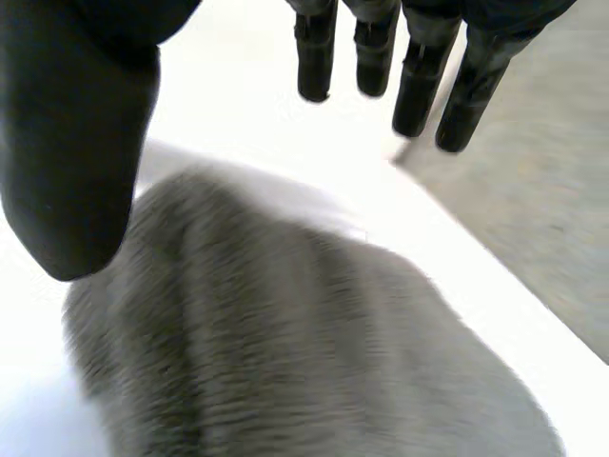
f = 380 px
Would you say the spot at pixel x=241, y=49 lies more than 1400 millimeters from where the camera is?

no

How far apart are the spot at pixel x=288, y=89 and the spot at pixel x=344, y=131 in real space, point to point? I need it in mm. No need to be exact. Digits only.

148

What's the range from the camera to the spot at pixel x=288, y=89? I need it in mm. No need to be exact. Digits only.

698

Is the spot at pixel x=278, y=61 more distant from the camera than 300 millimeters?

yes

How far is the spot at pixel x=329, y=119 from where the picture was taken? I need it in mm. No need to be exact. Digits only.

762

